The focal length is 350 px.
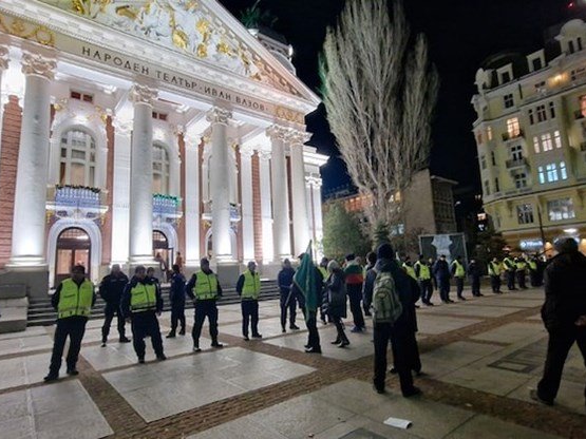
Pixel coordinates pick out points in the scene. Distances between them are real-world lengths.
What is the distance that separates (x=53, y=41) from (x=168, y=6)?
6.25m

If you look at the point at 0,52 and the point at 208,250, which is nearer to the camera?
the point at 0,52

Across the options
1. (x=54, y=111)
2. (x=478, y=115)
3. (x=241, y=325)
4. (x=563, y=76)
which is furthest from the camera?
(x=478, y=115)

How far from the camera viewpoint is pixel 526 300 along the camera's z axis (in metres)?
12.9

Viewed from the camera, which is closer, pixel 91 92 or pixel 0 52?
pixel 0 52

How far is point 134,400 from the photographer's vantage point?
4.49m

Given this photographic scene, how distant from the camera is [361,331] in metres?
8.58

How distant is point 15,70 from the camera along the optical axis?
16.2 metres

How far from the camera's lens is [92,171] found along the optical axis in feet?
65.0

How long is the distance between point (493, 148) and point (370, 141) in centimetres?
2569

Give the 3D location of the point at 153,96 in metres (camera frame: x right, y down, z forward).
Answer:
(-7.25, -6.39, 18.08)

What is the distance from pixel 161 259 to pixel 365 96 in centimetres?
1514

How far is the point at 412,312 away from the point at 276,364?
2465mm

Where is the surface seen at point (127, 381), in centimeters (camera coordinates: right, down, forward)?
(-253, 248, 530)

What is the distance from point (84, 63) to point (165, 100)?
501 centimetres

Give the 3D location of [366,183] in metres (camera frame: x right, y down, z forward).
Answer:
(4.41, -2.17, 20.79)

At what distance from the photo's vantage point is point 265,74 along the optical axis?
905 inches

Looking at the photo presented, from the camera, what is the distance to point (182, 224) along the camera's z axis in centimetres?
2225

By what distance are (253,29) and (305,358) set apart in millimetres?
30956

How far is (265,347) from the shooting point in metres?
7.20

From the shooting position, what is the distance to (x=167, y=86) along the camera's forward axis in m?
18.7

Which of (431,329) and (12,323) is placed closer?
(431,329)

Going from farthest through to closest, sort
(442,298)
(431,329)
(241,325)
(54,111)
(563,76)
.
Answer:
1. (563,76)
2. (54,111)
3. (442,298)
4. (241,325)
5. (431,329)
